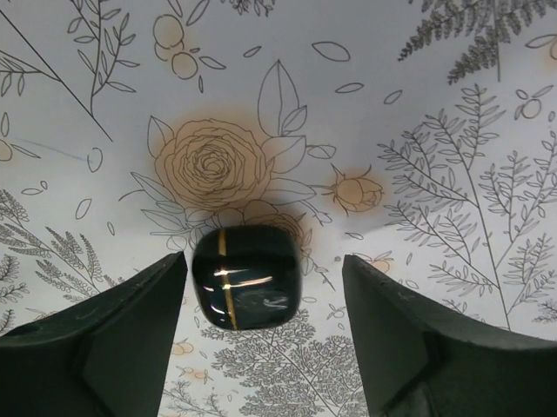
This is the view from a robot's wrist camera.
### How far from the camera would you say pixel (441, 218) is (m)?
Its depth is about 0.157 m.

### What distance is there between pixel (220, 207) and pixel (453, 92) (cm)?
About 9.2 cm apart.

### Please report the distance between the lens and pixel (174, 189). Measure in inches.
The depth is 5.6 in.

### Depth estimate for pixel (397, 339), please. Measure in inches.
3.4 in from the camera.

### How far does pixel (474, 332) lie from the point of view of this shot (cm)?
7.4 cm.

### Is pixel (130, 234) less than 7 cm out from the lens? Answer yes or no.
No.

